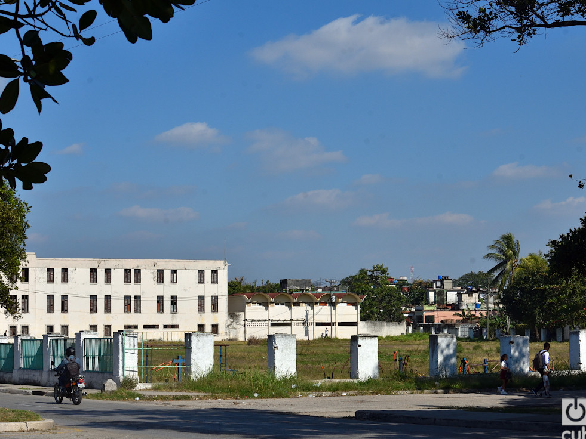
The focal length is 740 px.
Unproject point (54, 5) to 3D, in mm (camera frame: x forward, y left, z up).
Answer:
(4013, 1297, 1162)

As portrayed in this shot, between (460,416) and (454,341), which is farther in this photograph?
(454,341)

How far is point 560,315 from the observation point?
59.6 m

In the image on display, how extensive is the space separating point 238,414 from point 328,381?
8330 mm

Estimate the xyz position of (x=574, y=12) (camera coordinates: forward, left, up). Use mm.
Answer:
(15698, -5953, 4370)

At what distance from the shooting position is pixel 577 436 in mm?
12820

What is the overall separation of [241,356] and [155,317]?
32.9 metres

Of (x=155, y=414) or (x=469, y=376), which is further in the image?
(x=469, y=376)

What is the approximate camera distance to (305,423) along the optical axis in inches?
619

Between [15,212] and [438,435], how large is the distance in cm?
2841

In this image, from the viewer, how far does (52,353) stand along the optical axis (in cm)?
2947

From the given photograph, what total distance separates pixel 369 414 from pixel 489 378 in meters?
11.9

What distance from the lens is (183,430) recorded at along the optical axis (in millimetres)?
13945

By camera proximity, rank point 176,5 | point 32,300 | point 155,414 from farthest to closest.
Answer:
1. point 32,300
2. point 155,414
3. point 176,5

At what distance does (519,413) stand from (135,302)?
6593cm

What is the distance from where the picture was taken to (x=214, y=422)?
52.2 ft

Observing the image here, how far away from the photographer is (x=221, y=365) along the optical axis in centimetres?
2787

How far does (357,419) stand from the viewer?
17015 mm

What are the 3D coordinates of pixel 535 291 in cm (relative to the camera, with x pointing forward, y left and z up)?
(7640, -2499, -748)

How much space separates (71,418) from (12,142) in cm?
1385

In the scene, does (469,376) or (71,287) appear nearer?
(469,376)

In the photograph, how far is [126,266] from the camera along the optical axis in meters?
79.1

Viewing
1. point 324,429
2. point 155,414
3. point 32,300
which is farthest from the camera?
point 32,300
